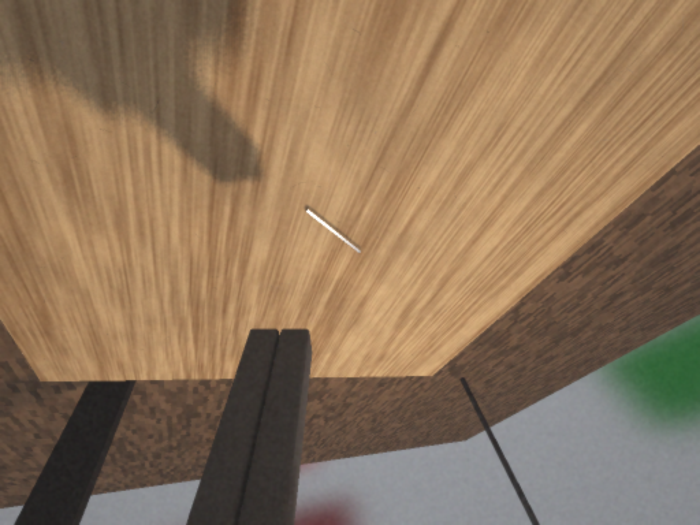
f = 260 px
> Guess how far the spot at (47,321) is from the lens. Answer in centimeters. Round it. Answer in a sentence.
From where the picture was taken, the spot at (47,321) is about 22 cm away.
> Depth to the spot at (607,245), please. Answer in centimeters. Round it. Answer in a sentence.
The camera sees the spot at (607,245) at a depth of 162 cm.
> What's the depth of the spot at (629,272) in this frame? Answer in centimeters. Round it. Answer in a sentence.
The range from the camera to the spot at (629,272) is 190 cm.
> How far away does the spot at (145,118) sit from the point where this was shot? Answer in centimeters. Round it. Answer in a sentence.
From the viewpoint of this photo, the spot at (145,118) is 14 cm away.
